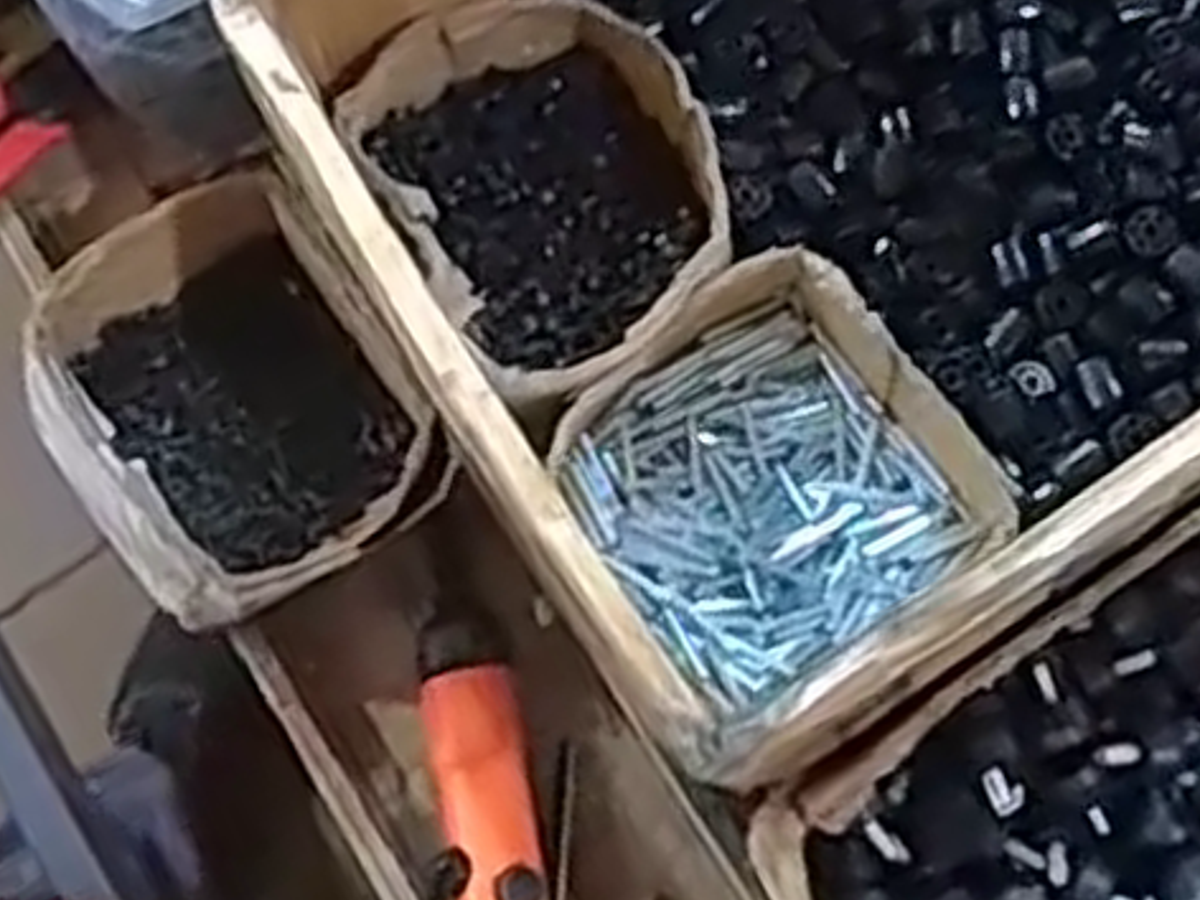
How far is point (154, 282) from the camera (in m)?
0.705
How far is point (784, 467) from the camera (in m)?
0.683
